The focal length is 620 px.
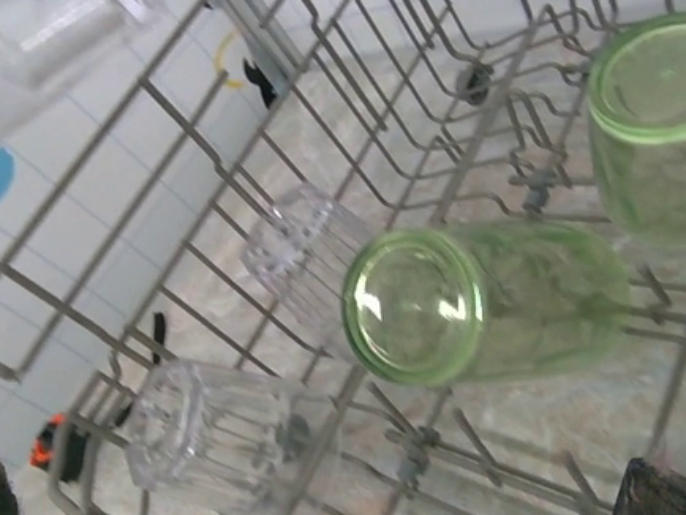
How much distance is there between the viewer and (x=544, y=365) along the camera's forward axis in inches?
10.62

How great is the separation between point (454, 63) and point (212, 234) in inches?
11.97

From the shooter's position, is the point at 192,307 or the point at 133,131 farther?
the point at 133,131

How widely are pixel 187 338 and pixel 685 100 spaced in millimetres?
446

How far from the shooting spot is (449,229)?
0.24 metres

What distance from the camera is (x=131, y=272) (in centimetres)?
72.5

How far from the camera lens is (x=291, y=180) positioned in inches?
25.45

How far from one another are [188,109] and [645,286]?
1.907 ft

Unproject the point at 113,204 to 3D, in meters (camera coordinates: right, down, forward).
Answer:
(-0.265, -0.061, 0.698)

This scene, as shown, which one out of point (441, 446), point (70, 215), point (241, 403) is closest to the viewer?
point (241, 403)

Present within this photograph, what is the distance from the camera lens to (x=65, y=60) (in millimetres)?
211

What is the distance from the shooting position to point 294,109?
29.19 inches

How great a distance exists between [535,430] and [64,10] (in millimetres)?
302

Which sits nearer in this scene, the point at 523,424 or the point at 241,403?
the point at 241,403

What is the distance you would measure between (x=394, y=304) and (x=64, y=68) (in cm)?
14.9

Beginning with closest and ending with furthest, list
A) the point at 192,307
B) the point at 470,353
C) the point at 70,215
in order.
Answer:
the point at 470,353 < the point at 192,307 < the point at 70,215

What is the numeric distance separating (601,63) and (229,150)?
0.58 m

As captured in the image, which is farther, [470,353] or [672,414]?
[672,414]

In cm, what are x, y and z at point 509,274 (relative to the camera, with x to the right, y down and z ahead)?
(6.3, 0.6, 24.0)

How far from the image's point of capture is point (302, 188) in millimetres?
375

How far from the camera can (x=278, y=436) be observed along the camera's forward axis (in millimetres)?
318

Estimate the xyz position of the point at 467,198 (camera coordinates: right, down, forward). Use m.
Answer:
(0.086, -0.041, 0.440)

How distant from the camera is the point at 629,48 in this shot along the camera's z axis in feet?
0.94
